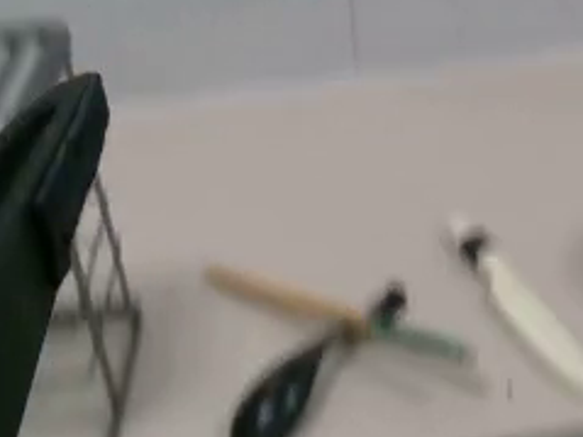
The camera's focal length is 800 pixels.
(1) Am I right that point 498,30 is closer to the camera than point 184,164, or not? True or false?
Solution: False.
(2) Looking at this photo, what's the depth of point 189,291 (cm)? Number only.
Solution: 61.1
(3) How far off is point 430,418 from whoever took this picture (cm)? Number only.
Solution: 46.4
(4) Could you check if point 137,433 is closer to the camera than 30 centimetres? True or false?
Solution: False.
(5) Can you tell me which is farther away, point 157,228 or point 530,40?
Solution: point 530,40
